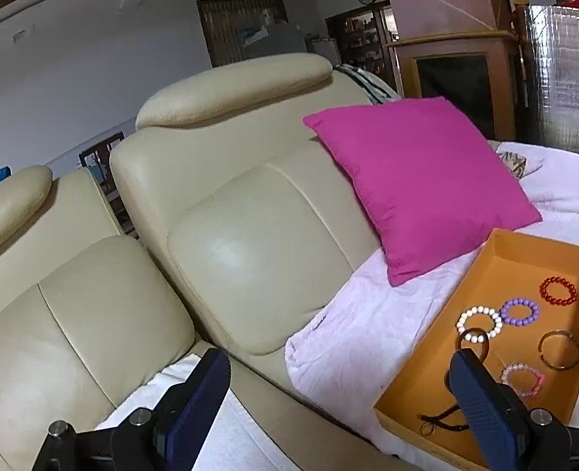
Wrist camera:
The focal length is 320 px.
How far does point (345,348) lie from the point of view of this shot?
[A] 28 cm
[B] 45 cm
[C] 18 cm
[B] 45 cm
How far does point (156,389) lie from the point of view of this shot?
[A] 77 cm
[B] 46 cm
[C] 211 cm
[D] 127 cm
[B] 46 cm
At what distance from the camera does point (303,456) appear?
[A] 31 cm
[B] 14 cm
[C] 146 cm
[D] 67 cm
[A] 31 cm
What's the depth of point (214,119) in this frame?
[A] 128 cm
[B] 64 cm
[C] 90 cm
[B] 64 cm
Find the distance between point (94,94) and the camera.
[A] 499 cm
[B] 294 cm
[B] 294 cm
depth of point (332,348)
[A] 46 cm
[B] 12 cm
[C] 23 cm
[A] 46 cm
